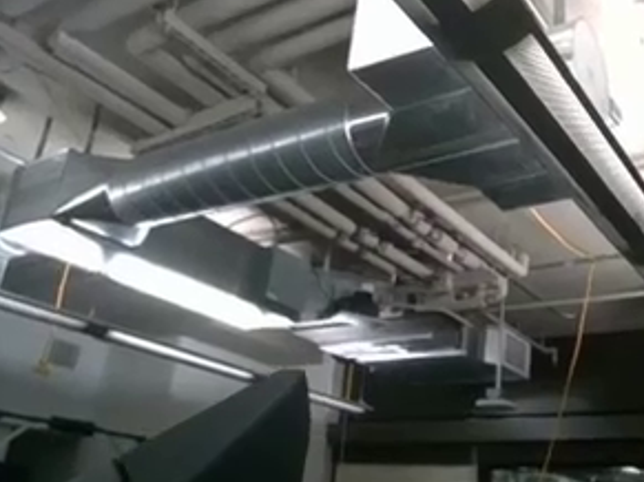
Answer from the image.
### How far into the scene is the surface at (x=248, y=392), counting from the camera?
Estimated at 10 centimetres.

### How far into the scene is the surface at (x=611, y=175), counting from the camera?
Estimated at 178 centimetres.

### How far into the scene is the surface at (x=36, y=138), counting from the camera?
Estimated at 384 centimetres.

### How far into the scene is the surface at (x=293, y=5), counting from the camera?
Estimated at 246 centimetres.

